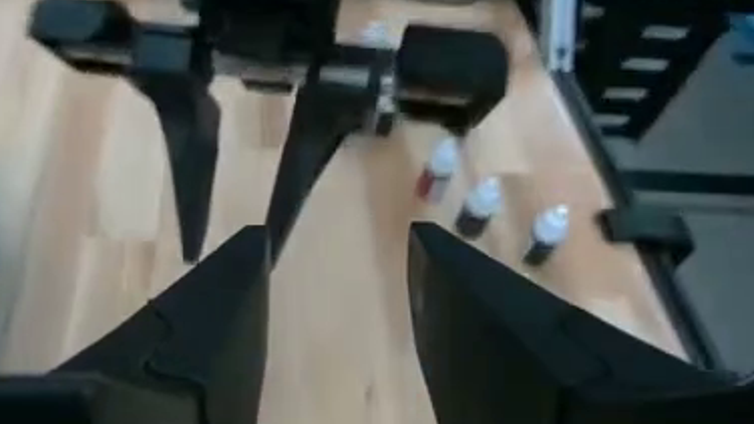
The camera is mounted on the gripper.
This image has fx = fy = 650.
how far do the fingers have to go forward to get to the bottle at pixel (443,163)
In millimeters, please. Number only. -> 305
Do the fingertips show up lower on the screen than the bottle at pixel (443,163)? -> yes
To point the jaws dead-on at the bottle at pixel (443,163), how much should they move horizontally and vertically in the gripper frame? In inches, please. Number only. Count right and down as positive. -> 3.7, 4.1
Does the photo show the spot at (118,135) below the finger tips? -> no
